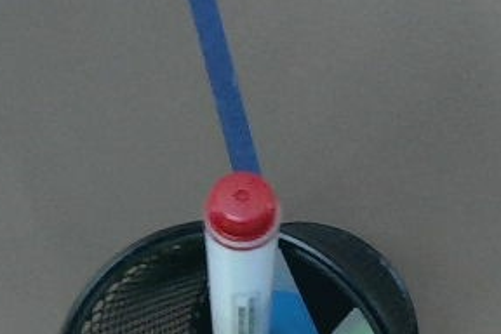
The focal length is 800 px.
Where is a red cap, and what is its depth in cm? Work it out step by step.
Location: (240, 207)
Edge pixels: (206, 208), (279, 208)
Apparent size = 279 - 206 = 73 px
True size ≈ 1.5 cm
Depth = focal length × true size / apparent size = 800 × 1.5 / 73 = 16.4 cm
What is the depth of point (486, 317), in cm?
27.7
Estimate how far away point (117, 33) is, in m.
0.300
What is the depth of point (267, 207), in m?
0.163
